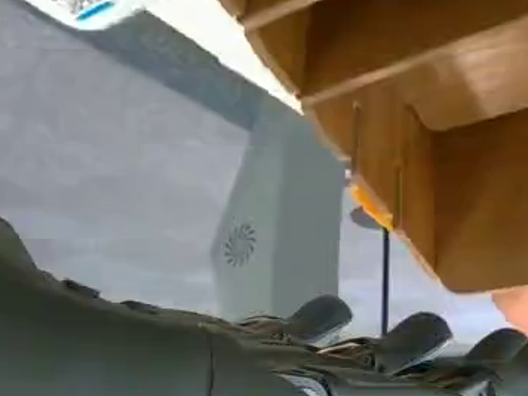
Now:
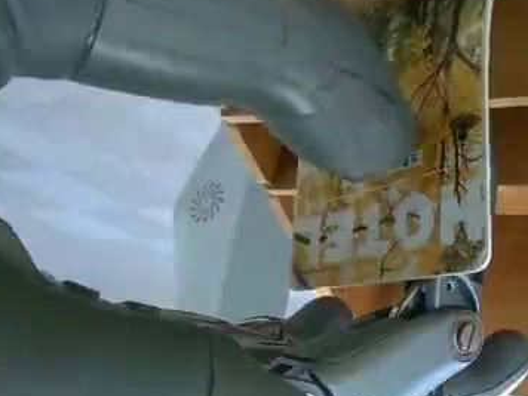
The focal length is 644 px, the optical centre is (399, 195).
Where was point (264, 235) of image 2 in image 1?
[303, 265]
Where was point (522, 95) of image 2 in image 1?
out of view
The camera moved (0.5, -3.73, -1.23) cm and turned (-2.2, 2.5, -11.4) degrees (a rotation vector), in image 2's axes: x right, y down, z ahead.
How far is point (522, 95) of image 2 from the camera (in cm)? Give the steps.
Same point in image 1: out of view, so can't triangulate
Depth by eye ≈ 13.2 cm
